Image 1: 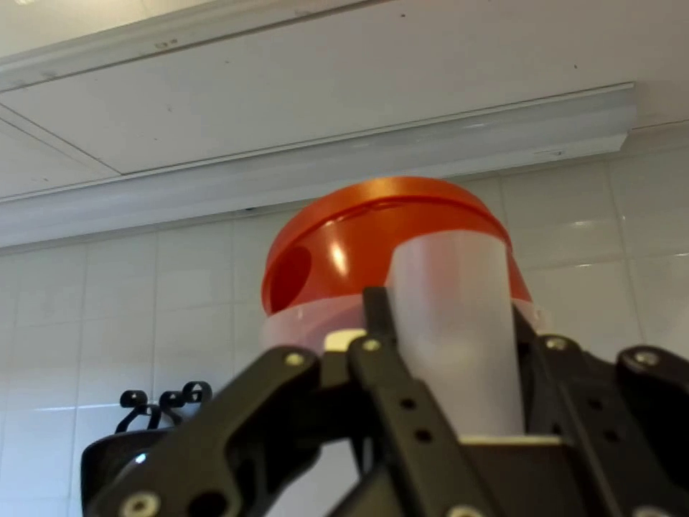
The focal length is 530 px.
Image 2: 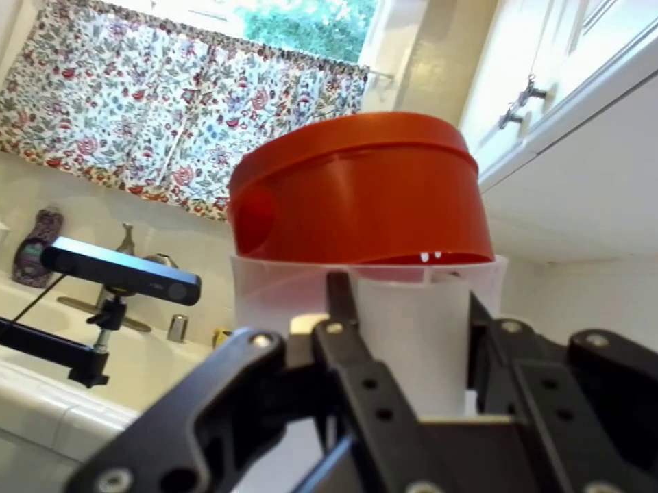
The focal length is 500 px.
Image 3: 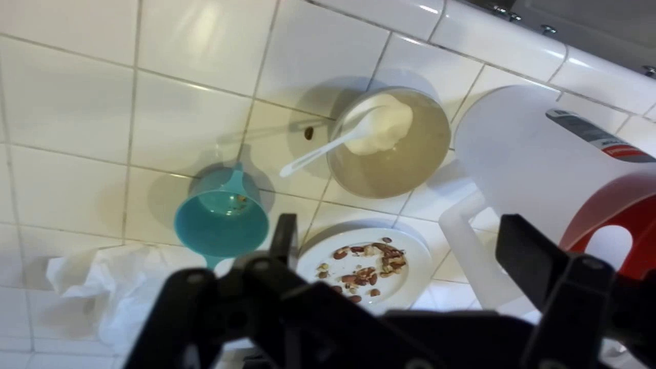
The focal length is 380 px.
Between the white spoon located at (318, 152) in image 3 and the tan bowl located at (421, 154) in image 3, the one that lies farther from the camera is the tan bowl.
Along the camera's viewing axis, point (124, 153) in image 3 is 15.4 inches out.
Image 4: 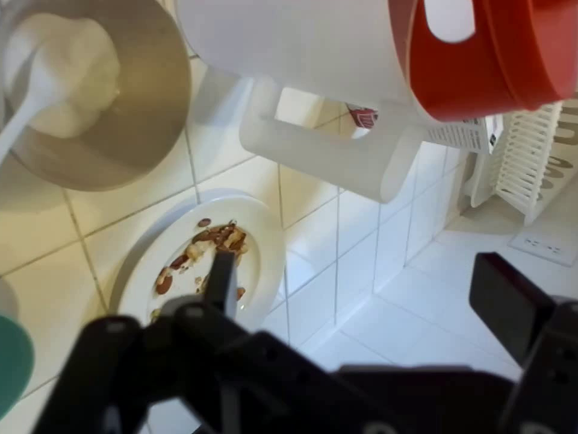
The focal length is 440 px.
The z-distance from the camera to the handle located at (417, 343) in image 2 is 5.3 inches.
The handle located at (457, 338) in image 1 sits 5.3 inches from the camera.
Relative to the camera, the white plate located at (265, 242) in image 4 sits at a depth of 19.0 inches.
